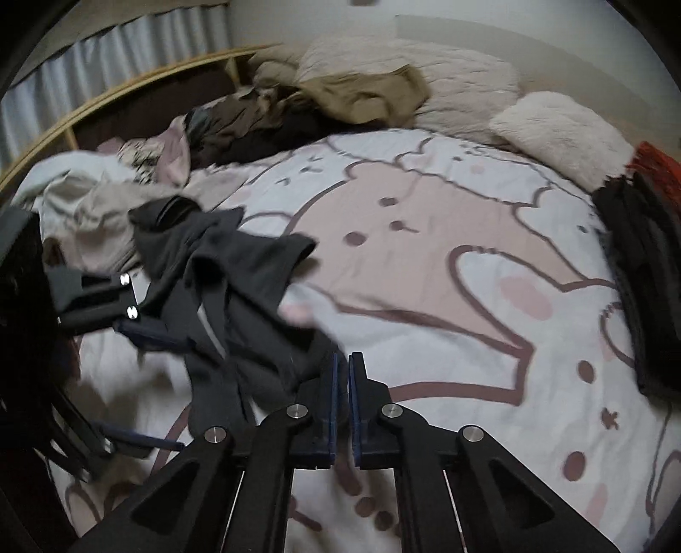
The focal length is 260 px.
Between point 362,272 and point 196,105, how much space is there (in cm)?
96.2

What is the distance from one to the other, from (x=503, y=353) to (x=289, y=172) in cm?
42.0

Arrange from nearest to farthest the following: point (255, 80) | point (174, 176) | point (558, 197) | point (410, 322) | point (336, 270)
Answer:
point (410, 322) → point (336, 270) → point (558, 197) → point (174, 176) → point (255, 80)

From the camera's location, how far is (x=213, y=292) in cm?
22.3

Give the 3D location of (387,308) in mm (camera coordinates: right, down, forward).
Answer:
(36, 14, 211)

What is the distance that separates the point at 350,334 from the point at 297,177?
1.040ft

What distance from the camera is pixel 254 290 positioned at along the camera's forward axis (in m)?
0.218

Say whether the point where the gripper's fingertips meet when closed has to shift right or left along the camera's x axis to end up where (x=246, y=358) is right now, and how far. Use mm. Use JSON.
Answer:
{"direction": "left", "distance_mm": 72}

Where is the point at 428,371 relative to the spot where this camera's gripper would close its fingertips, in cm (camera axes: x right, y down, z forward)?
(5.9, 1.9, 4.2)

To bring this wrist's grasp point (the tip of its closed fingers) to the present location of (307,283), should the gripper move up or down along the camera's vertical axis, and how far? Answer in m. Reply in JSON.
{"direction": "up", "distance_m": 0.044}

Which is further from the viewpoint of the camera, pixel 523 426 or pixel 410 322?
pixel 410 322

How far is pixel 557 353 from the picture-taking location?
0.164 metres

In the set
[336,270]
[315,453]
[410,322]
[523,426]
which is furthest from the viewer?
[336,270]

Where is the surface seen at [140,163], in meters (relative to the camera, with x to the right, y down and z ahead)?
(-0.449, -0.284, 0.400)

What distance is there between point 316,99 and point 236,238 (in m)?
0.434

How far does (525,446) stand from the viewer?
122 mm

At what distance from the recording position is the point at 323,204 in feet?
1.091

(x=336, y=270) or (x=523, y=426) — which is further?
(x=336, y=270)

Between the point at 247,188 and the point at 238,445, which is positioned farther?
the point at 247,188

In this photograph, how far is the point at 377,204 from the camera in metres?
0.320

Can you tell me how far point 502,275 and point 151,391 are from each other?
347 millimetres

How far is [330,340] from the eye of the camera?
177 millimetres

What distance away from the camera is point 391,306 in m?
0.212

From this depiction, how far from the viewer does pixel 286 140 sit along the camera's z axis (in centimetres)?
48.8

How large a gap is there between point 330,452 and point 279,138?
1.891ft

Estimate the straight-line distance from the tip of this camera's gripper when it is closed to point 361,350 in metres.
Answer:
0.060

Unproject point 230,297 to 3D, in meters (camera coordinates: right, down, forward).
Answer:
(-0.098, 0.005, 0.216)
